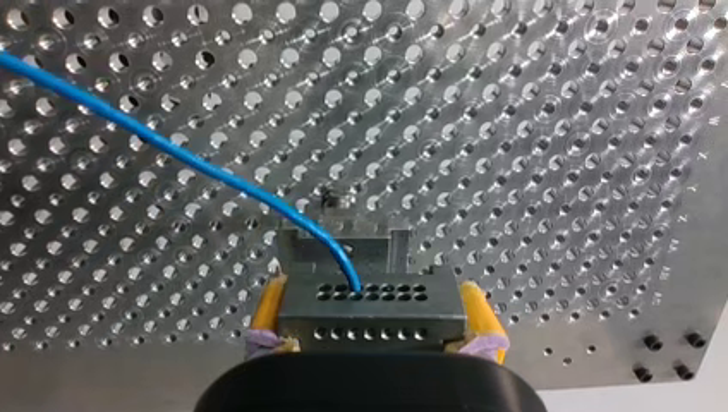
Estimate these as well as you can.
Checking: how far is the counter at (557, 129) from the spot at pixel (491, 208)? About 54mm.
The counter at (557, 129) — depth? About 270mm.
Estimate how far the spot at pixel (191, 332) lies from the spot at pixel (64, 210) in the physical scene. About 101mm.
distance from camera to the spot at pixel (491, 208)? About 290mm.
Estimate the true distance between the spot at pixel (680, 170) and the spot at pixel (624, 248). About 53mm.
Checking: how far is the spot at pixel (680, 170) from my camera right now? About 286mm.
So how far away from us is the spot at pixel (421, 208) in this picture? About 287mm.
